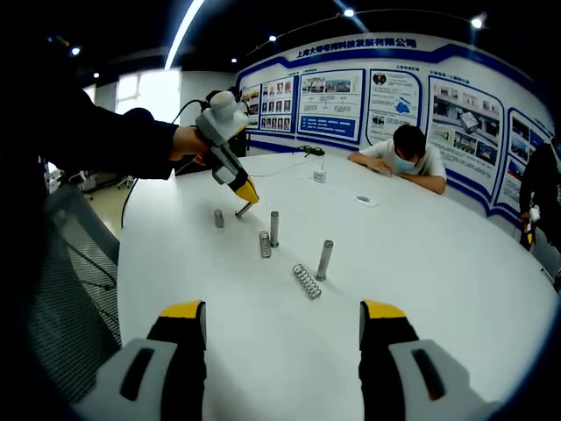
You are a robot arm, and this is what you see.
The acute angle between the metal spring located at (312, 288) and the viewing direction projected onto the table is 28 deg.
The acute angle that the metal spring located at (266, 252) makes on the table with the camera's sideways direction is 85 deg.
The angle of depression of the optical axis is 27 deg.
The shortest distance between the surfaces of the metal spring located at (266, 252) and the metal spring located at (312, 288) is 46 millimeters.
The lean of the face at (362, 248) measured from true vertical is 90 deg.
